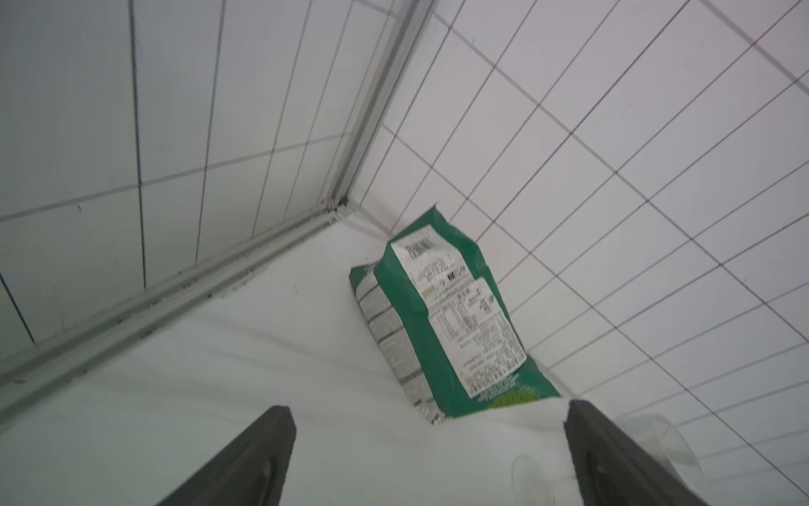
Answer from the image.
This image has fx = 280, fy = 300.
(1) Please report the distance between the lens and the dark green bag. (in centimeters) Tell me briefly.
Solution: 31.8 centimeters.
(2) What's the minimum gripper opening that fits around the dark green bag in centimeters? Tell me briefly.
Solution: Roughly 14.6 centimeters.
